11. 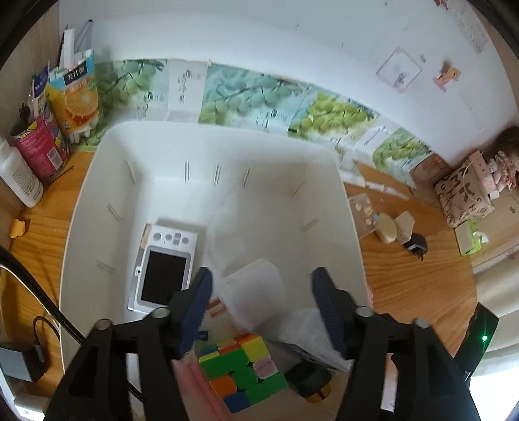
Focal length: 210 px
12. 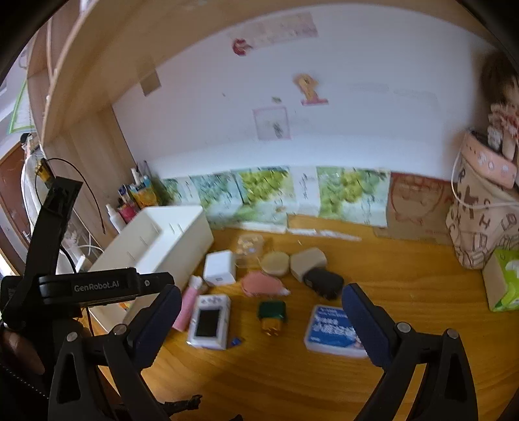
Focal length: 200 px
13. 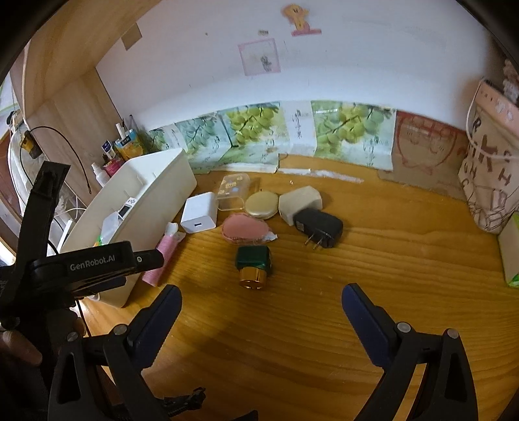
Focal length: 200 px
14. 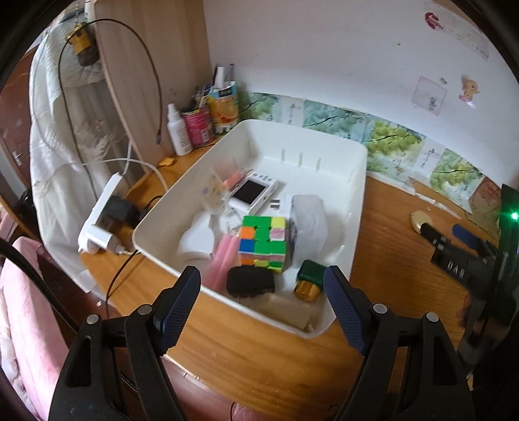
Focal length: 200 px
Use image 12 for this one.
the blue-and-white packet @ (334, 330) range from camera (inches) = 8
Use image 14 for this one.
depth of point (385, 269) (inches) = 10
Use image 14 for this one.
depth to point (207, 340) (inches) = 8
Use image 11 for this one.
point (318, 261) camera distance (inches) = 9
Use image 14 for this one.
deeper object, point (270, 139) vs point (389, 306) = point (270, 139)
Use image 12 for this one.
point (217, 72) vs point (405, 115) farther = point (217, 72)
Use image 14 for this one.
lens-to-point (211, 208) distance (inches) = 12
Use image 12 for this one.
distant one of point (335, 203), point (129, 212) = point (129, 212)
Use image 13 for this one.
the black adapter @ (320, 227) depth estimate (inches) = 9
